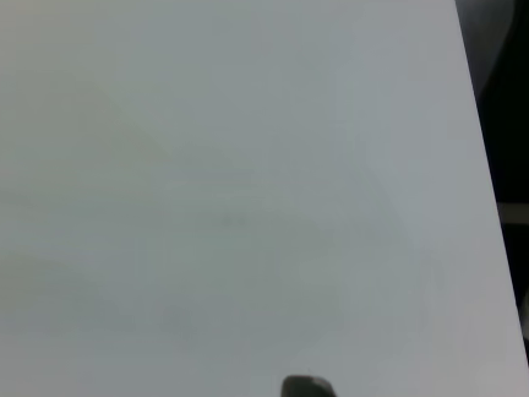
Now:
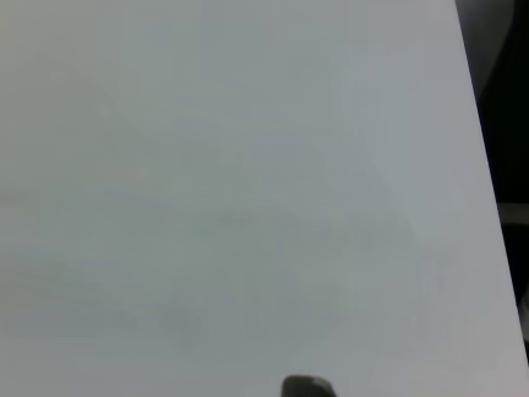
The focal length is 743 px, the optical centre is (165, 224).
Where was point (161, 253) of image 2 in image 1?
[160, 252]
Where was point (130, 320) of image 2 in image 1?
[129, 319]
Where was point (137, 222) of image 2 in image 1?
[137, 222]
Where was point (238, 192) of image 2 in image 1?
[237, 192]
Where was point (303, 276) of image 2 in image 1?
[302, 275]
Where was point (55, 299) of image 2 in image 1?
[54, 299]
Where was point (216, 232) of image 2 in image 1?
[215, 231]
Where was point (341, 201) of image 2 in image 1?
[340, 201]
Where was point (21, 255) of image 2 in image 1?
[20, 255]
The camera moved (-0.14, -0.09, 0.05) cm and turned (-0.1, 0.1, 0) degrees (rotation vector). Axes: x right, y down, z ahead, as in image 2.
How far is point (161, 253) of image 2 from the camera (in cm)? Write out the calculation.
In image 1: (160, 252)
Lens distortion: small
Without the rotation = (160, 252) rotated by (0.1, -0.1, 0) degrees = (159, 251)
Disparity in x = 159 - 161 = -2 px, too small to triangulate
Depth by eye ≈ 51.6 cm
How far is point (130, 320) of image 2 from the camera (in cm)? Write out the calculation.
In image 1: (129, 319)
Lens distortion: small
Without the rotation = (129, 319) rotated by (0.1, -0.1, 0) degrees = (128, 318)
Disparity in x = 128 - 130 = -2 px, too small to triangulate
Depth by eye ≈ 48.9 cm
